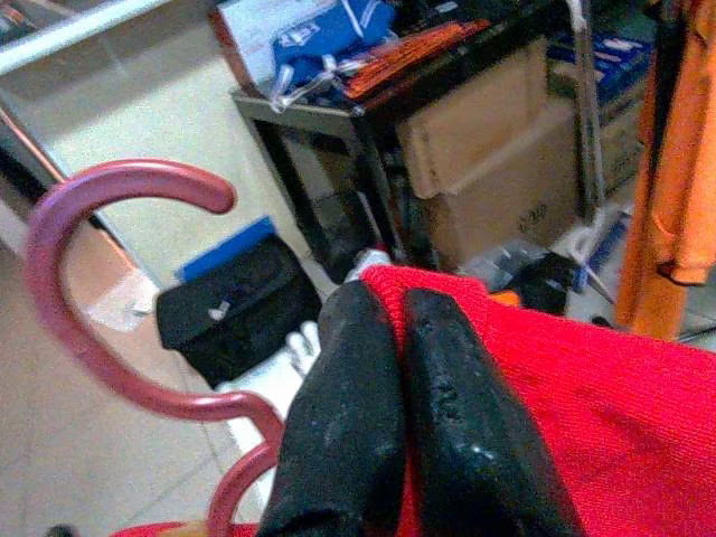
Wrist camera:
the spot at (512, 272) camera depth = 106.0 cm
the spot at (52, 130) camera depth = 116.6 cm
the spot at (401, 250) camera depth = 100.2 cm
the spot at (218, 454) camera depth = 113.7 cm
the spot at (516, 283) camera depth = 105.0 cm
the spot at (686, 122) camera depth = 46.2 cm
